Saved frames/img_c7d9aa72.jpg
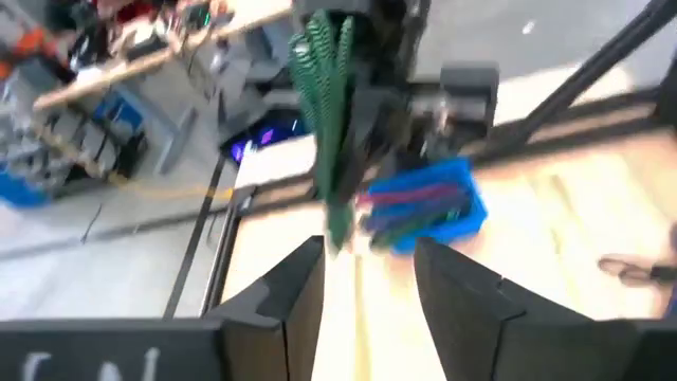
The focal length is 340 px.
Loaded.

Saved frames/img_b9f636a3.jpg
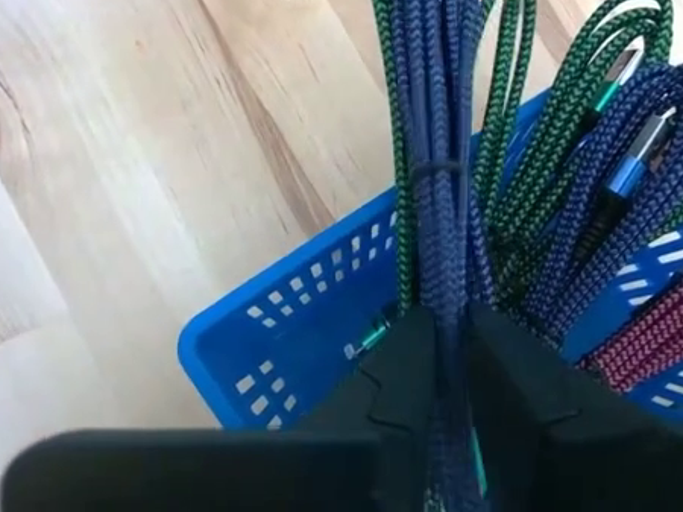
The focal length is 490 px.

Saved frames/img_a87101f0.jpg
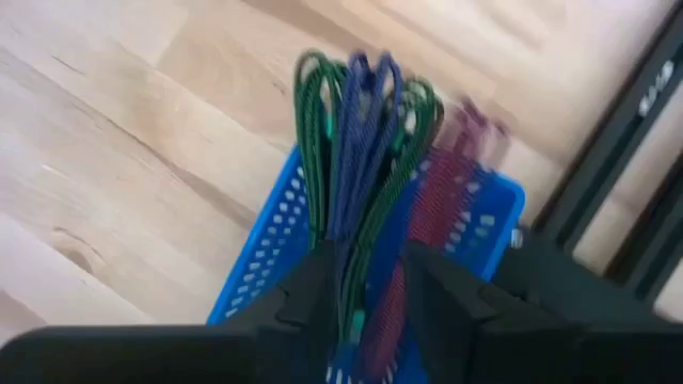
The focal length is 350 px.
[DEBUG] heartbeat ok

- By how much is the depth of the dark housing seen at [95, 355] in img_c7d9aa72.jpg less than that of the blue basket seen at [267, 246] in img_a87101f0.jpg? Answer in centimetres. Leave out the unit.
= 14.7
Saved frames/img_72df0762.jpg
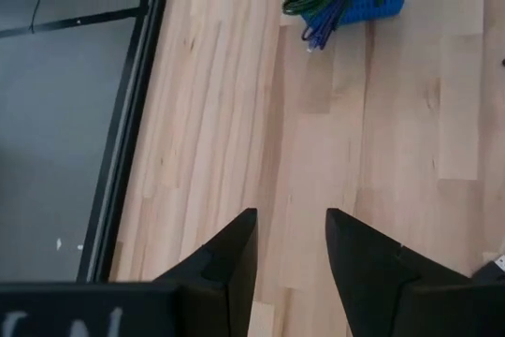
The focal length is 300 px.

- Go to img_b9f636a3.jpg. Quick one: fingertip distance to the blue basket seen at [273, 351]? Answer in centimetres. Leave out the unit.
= 8.5
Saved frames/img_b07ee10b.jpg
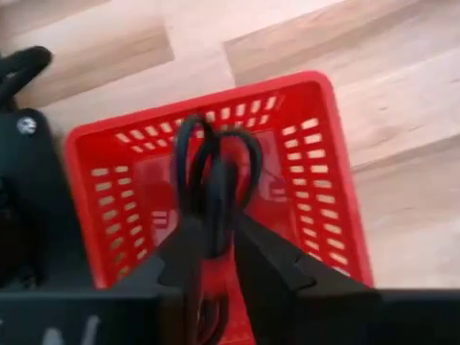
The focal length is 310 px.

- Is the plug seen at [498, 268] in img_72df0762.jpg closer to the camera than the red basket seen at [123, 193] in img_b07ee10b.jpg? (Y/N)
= N
